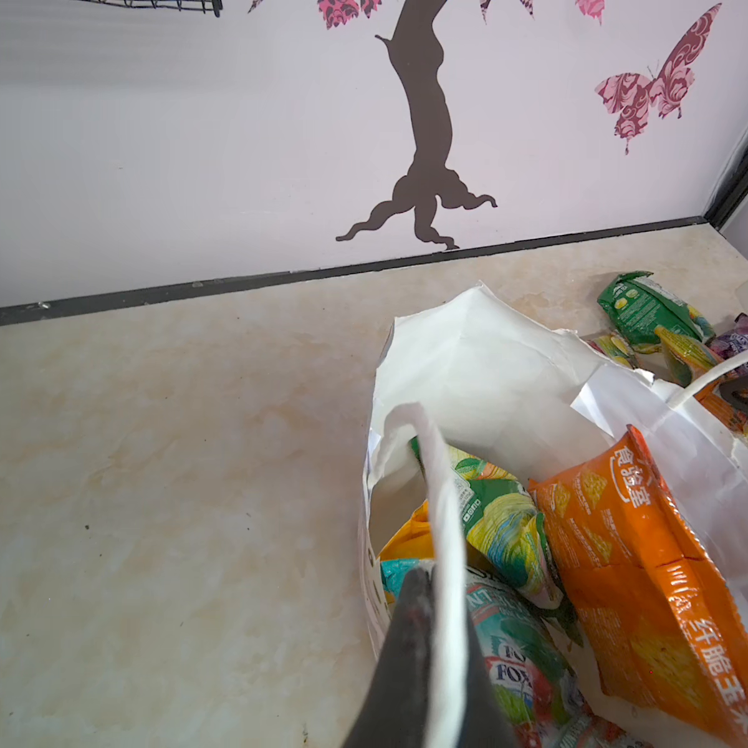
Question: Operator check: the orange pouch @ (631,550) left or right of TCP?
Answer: right

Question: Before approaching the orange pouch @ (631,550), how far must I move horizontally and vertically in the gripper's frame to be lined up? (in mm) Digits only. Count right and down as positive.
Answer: [104, 86]

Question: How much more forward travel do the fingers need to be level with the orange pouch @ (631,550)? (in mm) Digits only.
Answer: 84

